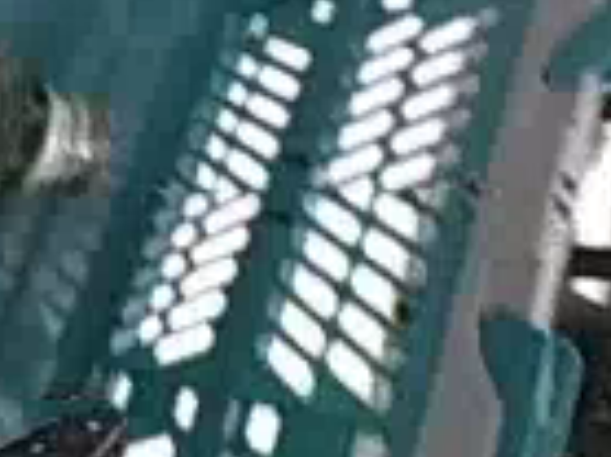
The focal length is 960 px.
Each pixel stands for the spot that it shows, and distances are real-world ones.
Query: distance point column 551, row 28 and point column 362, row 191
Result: 9 centimetres
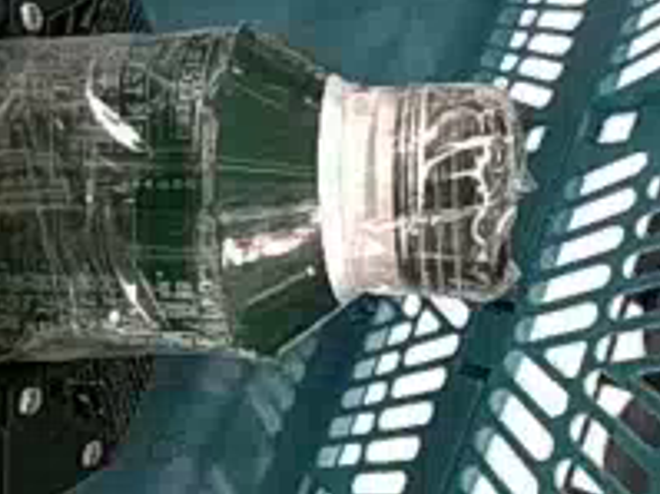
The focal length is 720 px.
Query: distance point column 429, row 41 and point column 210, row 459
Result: 23 centimetres
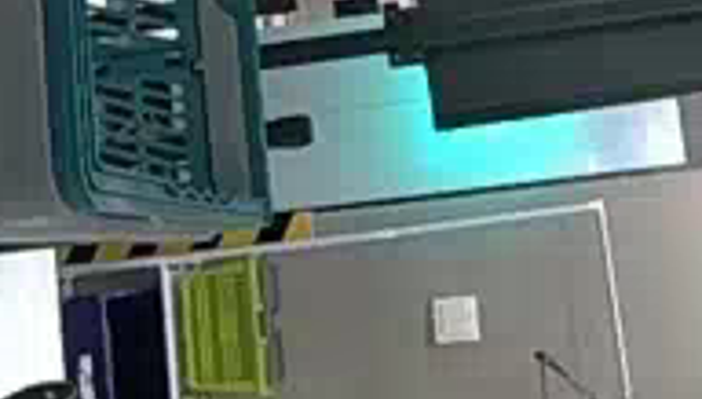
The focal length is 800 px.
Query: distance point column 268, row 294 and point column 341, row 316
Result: 26 centimetres
